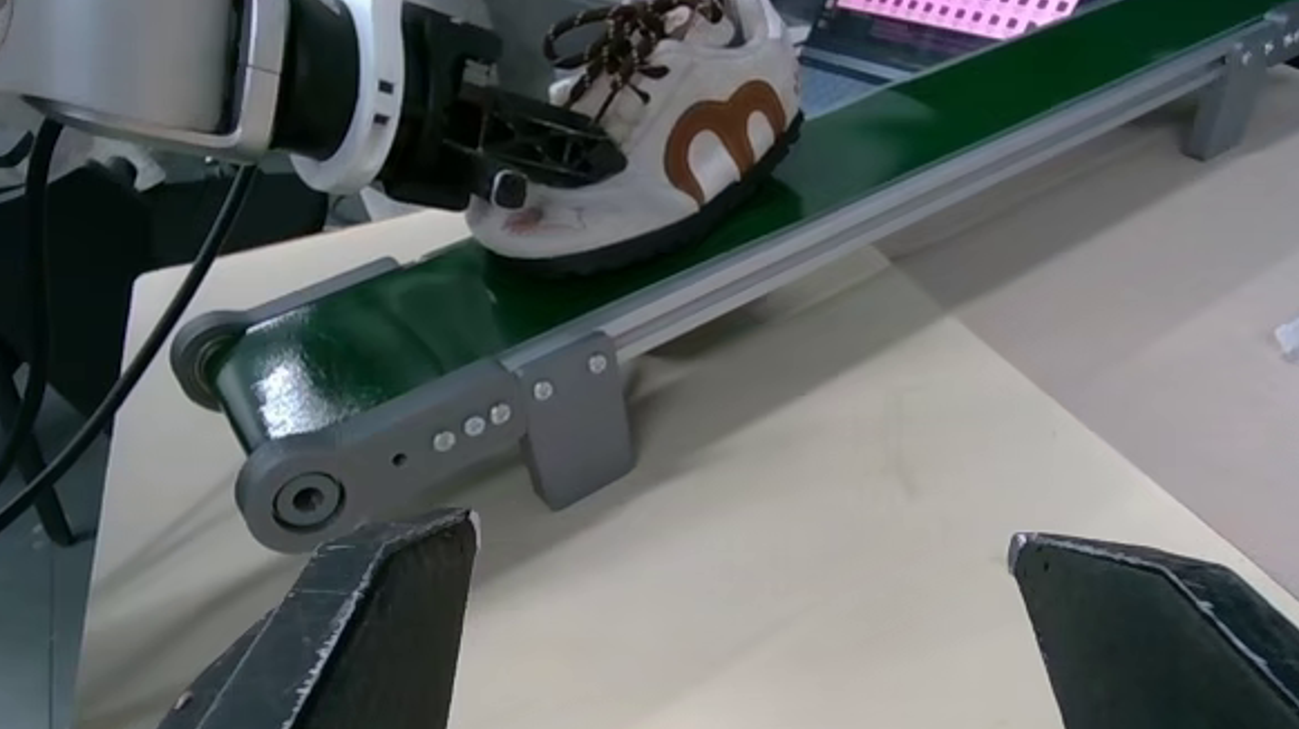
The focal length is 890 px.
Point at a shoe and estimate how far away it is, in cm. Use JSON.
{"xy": [687, 79], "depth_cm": 32.0}
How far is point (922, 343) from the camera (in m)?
0.398
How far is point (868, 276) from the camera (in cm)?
43.8
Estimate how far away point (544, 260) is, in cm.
32.8
